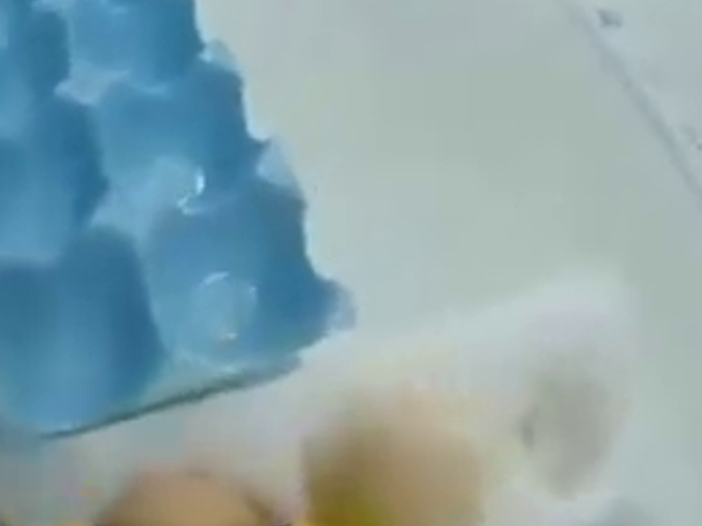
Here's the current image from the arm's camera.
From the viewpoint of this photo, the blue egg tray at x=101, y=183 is 15cm away.
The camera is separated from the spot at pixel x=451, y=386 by 14cm.
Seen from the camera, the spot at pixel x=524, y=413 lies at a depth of 15cm.
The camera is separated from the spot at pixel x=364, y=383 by 14cm.
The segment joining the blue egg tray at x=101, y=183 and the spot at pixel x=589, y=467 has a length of 16cm.
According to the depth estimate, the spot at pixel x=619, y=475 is 16cm from the camera.
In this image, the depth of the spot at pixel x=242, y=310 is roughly 15cm.
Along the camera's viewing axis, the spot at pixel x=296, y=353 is 14cm out.
